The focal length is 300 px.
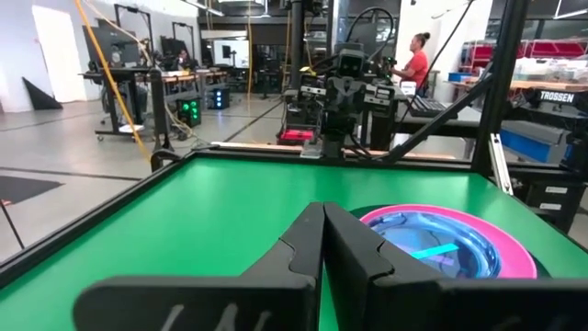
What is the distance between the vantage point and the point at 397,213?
1.393ft

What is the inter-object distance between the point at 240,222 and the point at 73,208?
2521 millimetres

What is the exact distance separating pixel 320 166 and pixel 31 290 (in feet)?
1.903

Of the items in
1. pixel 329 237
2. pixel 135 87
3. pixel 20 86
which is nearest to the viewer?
pixel 329 237

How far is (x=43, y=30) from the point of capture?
16.039 feet

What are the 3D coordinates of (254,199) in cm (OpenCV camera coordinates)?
(-8.0, 6.1, 57.0)

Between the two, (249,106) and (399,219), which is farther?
(249,106)

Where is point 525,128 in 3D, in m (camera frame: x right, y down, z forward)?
(1.873, -0.325, 2.403)

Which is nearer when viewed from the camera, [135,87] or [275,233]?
[275,233]

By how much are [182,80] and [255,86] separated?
1255 millimetres

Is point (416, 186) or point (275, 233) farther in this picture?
point (416, 186)

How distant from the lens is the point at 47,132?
4.446 m

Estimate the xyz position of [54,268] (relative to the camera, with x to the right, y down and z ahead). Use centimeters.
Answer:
(-30.0, 12.5, 36.4)

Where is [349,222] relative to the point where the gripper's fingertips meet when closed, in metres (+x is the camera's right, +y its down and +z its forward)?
(0.006, -0.003, -0.022)

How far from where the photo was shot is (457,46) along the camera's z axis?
171.41 inches

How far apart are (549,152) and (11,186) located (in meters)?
4.486

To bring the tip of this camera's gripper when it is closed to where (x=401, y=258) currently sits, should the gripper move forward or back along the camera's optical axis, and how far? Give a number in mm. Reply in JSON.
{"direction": "back", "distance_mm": 44}

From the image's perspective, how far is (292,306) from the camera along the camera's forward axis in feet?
0.118

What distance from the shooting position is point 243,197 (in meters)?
0.578

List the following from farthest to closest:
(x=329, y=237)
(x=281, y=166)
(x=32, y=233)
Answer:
(x=32, y=233) → (x=281, y=166) → (x=329, y=237)

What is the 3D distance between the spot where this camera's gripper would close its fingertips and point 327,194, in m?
0.497

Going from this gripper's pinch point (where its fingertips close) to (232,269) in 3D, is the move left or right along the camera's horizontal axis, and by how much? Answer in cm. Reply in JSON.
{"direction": "left", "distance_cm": 9.0}

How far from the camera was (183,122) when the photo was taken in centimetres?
452.6

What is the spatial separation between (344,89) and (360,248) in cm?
52.3

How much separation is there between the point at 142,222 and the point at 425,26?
4407 millimetres

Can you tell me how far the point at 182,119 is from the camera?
4.508 m

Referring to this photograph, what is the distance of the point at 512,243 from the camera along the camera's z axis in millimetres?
348
